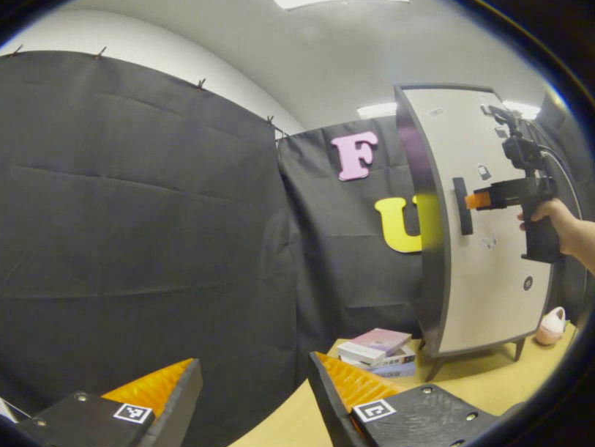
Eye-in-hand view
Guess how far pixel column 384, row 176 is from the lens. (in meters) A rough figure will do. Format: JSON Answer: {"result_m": 1.30}
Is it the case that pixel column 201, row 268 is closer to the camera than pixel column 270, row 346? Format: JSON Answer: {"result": true}
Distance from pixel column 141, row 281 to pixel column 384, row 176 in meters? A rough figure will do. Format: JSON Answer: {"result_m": 1.33}
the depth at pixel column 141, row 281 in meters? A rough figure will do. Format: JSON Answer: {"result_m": 0.58}
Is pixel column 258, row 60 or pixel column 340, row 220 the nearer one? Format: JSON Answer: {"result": "pixel column 340, row 220"}
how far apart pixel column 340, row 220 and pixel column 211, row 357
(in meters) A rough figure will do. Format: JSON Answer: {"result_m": 1.02}
